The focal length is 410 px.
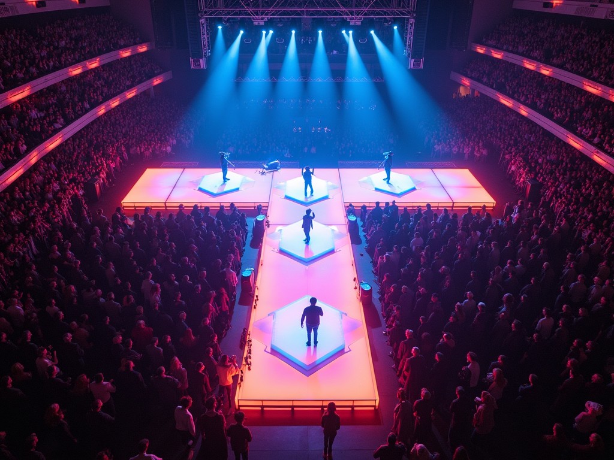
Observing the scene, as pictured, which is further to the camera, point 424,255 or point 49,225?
point 49,225

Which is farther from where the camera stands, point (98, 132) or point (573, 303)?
point (98, 132)

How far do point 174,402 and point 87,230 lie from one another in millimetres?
6814

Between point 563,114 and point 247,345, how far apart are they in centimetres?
1475

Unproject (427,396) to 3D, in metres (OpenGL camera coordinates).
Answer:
(1.75, -2.43, -5.95)

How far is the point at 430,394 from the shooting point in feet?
19.6

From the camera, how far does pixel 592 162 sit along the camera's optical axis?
47.6 feet

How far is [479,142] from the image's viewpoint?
1988 centimetres

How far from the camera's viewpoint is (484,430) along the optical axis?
20.1ft

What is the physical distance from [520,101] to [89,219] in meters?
18.0

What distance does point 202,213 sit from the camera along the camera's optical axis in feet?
44.0

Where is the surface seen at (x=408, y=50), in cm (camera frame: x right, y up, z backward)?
(452, 802, -1823)

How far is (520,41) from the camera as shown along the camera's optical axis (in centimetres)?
1980

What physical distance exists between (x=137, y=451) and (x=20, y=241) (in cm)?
713

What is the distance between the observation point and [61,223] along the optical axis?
503 inches

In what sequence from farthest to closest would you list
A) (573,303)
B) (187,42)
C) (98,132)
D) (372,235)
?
1. (187,42)
2. (98,132)
3. (372,235)
4. (573,303)

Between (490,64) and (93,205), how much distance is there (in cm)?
2132

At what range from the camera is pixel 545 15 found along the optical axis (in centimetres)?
2042

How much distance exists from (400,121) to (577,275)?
1764 cm

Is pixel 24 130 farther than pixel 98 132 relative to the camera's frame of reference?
No

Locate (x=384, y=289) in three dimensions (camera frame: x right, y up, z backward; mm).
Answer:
(1831, -1418, -9742)

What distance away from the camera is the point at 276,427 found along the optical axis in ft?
23.5

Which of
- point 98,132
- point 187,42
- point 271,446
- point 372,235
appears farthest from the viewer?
point 187,42
